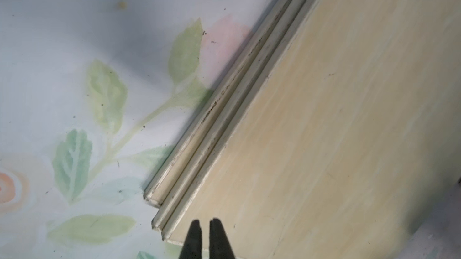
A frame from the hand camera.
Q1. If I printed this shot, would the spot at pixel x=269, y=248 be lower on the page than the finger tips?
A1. Yes.

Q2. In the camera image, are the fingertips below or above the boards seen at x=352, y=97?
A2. Below.

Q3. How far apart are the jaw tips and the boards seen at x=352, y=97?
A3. 148 mm.

